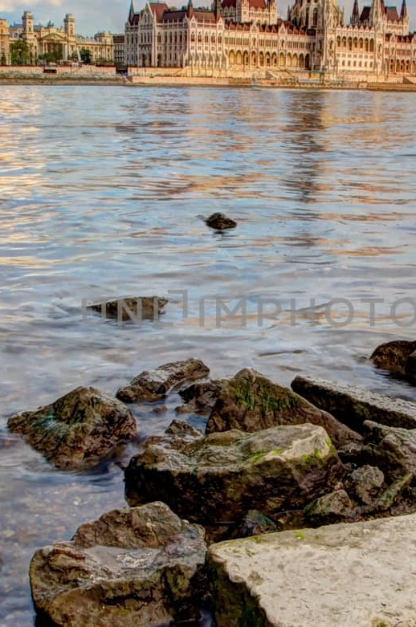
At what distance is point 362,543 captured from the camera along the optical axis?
3.68m

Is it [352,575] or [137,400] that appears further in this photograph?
[137,400]

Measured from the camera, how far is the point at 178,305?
358 inches

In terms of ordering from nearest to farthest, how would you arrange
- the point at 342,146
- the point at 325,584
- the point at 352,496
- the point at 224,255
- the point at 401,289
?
1. the point at 325,584
2. the point at 352,496
3. the point at 401,289
4. the point at 224,255
5. the point at 342,146

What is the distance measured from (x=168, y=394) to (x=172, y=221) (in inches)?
338

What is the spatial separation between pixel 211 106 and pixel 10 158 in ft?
148

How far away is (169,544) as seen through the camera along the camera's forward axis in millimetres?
4197

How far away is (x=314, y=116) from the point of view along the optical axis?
58639 mm

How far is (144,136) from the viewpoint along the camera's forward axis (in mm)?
35833

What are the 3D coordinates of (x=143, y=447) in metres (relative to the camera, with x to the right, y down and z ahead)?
(-0.38, 0.79, 5.39)

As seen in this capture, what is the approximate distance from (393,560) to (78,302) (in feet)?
20.1

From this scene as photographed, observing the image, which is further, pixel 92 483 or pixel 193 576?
pixel 92 483

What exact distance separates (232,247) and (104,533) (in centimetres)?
846

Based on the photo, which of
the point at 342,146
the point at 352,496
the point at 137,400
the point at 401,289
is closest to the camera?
the point at 352,496

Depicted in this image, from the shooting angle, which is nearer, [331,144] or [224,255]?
[224,255]

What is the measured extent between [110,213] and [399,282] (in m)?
6.72

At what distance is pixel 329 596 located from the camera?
3237 mm

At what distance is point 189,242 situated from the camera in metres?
12.8

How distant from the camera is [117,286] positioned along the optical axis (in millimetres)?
9984

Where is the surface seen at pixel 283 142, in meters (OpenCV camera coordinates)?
(2.86, -6.49, 34.13)

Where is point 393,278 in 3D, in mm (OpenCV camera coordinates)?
(2168, -404, 10424)

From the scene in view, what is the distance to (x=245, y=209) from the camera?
52.8 feet

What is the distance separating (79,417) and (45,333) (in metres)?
2.65
